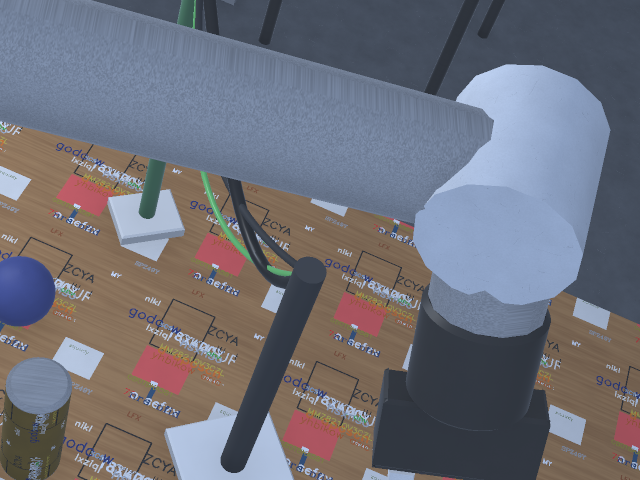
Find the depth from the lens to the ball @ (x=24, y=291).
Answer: 112.7 centimeters
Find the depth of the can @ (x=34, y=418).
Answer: 98.6 centimeters
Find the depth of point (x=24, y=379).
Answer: 99.1 centimeters
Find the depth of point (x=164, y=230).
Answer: 126.6 centimeters
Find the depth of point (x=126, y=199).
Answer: 127.8 centimeters
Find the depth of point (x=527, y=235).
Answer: 55.5 centimeters
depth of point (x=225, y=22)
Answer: 266.2 centimeters
